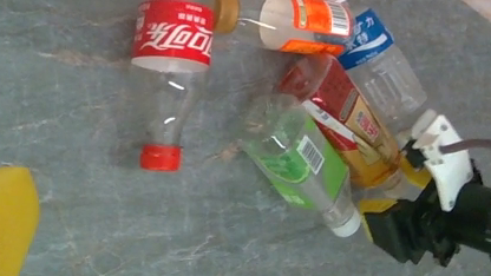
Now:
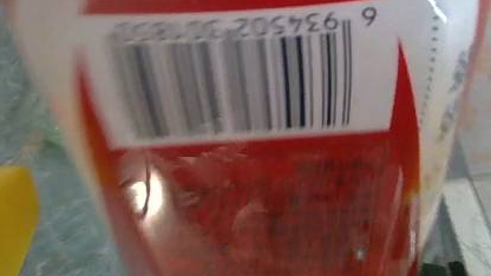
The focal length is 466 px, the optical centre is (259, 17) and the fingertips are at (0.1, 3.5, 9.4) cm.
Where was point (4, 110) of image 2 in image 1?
[222, 120]
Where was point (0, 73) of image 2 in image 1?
[228, 96]
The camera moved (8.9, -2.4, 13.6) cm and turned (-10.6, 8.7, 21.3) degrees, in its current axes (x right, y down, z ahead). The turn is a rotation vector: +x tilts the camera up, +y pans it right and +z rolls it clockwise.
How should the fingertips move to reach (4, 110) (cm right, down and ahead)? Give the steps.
Match in image 1: (222, 120)
Lens distortion: small
Without the rotation = (222, 120) rotated by (10.6, -8.7, -21.3) degrees = (177, 54)
Parallax in x = 177 - 4 = 173 px
Pixels from centre = 177 - 259 = -82 px
Depth = (focal length × move right - pixels from centre × move ahead) / parallax = (466 × 8.9 - (-82) × 13.6) / 173 = (4147.4 - (-1115.2)) / 173 = 5262.6 / 173 = 30.4 cm
Right of the camera ≈ -16.8 cm
Down from the camera ≈ 6.1 cm
From the fingertips = (right, down, depth) - fingertips = (-16.8, 6.1, 30.4) - (0.1, 3.5, 9.4) = (-16.9, 2.6, 21.0) cm
Would the fingertips close on that exact spot? no
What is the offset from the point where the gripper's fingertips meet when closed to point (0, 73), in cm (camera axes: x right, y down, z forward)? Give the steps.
Match in image 1: (228, 96)
Lens distortion: small
Without the rotation = (228, 96) rotated by (10.6, -8.7, -21.3) degrees = (173, 30)
Parallax in x = 173 - 0 = 173 px
Pixels from centre = 173 - 259 = -86 px
Depth = (focal length × move right - pixels from centre × move ahead) / parallax = (466 × 8.9 - (-86) × 13.6) / 173 = (4147.4 - (-1169.6)) / 173 = 5317 / 173 = 30.7 cm
Right of the camera ≈ -17.2 cm
Down from the camera ≈ 3.7 cm
From the fingertips = (right, down, depth) - fingertips = (-17.2, 3.7, 30.7) - (0.1, 3.5, 9.4) = (-17.3, 0.2, 21.3) cm
Would the fingertips close on that exact spot? no
